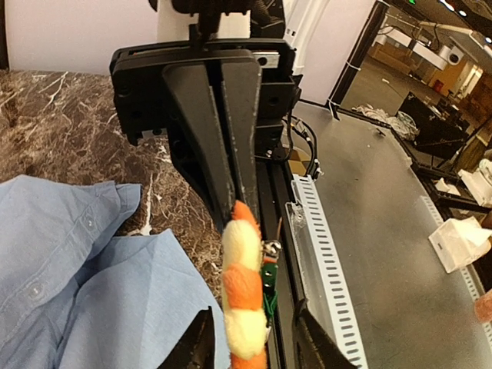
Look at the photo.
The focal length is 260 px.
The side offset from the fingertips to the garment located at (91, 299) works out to 14.1 cm left.
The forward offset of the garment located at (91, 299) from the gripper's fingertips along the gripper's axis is 7.5 cm.
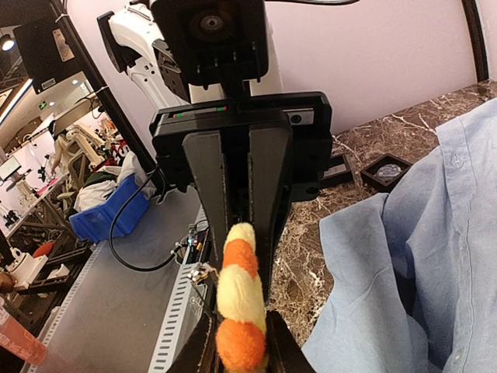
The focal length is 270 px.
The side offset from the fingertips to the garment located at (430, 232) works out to 15.8 cm right.
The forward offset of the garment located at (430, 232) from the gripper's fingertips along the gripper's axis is 8.7 cm.
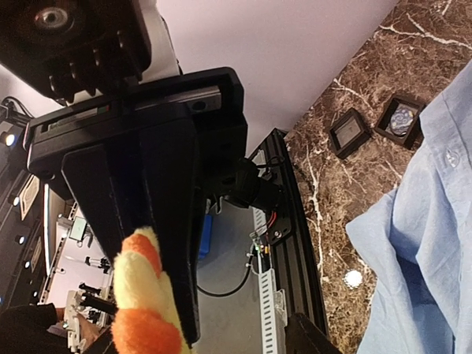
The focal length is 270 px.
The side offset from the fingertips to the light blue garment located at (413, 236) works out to 18.9 cm right.
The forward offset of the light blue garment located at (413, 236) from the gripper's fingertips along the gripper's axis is 10.4 cm.
